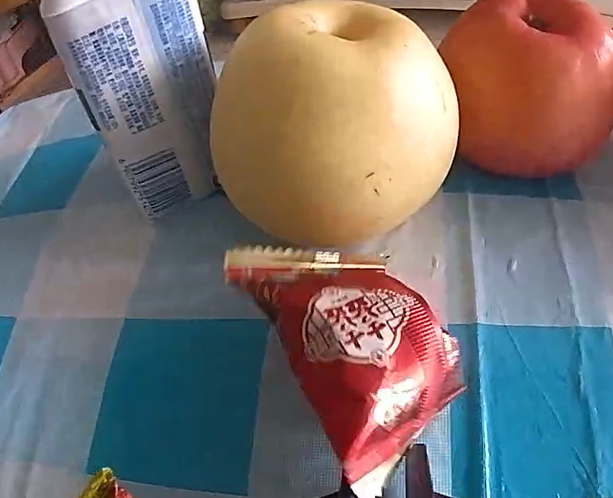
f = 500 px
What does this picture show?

A gripper is near a small red snack packet above a blue and white checked tablecloth, with a pale yellow fruit, a red fruit and a printed white carton behind it.

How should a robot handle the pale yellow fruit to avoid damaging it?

Grip gently to avoid bruising

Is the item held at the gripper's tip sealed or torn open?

Sealed

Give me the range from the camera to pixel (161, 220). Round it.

8 in.

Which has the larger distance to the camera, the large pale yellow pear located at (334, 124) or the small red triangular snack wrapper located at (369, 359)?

The large pale yellow pear.

